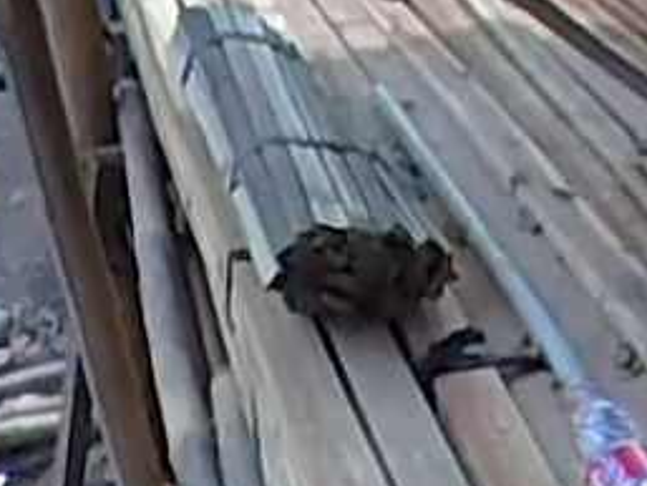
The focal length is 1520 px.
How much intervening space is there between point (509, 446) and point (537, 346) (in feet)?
0.487

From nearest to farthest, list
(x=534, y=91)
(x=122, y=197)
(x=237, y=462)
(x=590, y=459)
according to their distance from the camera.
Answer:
(x=590, y=459)
(x=237, y=462)
(x=534, y=91)
(x=122, y=197)

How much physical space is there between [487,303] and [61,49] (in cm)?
127.0

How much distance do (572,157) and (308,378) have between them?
1.647 ft

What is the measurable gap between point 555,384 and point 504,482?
0.462ft

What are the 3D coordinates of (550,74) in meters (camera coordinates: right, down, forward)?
(0.254, -0.189, 1.711)

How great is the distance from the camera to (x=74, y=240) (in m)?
1.325

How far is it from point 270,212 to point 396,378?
0.181 meters

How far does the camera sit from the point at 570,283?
1268mm

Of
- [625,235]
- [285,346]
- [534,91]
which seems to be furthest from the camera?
[534,91]

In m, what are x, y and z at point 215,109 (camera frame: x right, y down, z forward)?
(-0.101, -0.124, 1.419)

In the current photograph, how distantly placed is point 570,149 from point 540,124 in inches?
2.37

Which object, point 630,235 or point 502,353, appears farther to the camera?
point 630,235

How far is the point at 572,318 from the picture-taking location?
4.027 feet

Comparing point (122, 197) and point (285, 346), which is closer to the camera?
point (285, 346)

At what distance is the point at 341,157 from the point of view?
133.2cm

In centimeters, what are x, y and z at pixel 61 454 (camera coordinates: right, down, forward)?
(-45.3, 36.6, 262.6)

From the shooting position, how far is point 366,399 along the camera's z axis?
1127mm

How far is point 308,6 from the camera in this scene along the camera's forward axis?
203.9 cm

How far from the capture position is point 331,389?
1.151 metres

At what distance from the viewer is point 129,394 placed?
1437 mm

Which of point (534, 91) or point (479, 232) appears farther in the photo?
point (534, 91)

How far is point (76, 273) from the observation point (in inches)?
52.92
